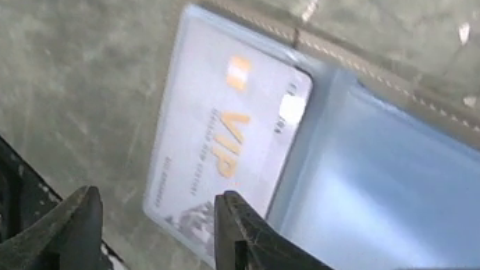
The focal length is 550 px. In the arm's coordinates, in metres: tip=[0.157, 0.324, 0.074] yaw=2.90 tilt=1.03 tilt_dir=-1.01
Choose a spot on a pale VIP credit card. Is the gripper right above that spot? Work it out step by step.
Pale VIP credit card: at (234, 102)
Going straight down, the gripper lands at: (289, 161)
Gap right in the picture ~ -0.024 m
Gap up in the picture ~ 0.017 m
Picture right, in the arm's axes = (cos(yaw), sin(yaw)) = (cos(2.90), sin(2.90)) = (-0.971, 0.239)
Picture up, in the arm's axes = (-sin(yaw), cos(yaw)) = (-0.239, -0.971)
Move = gap right * picture right + gap up * picture up = -0.024 * (-0.971, 0.239) + 0.017 * (-0.239, -0.971) = (0.019, -0.022) m
Goal = tip + move = (0.157, 0.324) + (0.019, -0.022) = (0.176, 0.302) m
Distance to move = sqrt(0.019**2 + (-0.022)**2) = 0.029 m
Lined up (within 0.02 m)? 0.029 >= 0.02, so no
